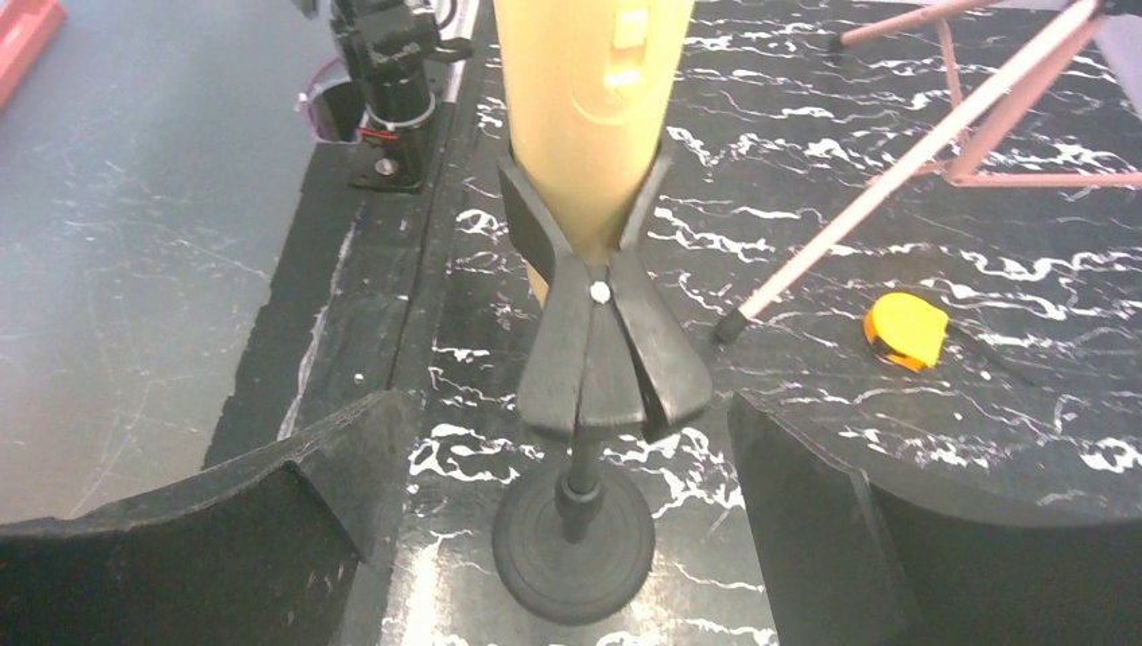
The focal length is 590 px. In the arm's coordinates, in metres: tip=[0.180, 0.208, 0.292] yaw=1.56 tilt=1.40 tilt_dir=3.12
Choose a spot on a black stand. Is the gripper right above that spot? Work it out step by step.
Black stand: at (616, 377)
Where the gripper would land: (564, 403)
Offset right in the image ≈ 0.009 m
Offset up in the image ≈ -0.008 m, after correcting for the viewing angle (in raw pixels, the point is above the landing spot)
Image right, in the arm's axes = (cos(yaw), sin(yaw)) = (cos(1.56), sin(1.56)) = (0.011, 1.000)
Image up, in the arm's axes = (-sin(yaw), cos(yaw)) = (-1.000, 0.011)
Move = offset right · image right + offset up · image up = 0.009 · (0.011, 1.000) + (-0.008) · (-1.000, 0.011) = (0.008, 0.009) m
Goal = tip + move = (0.180, 0.208) + (0.008, 0.009) = (0.188, 0.217) m
Length of the move = √(0.008² + 0.009²) = 0.012 m
Lined up (within 0.02 m)? 0.012 < 0.02, so yes
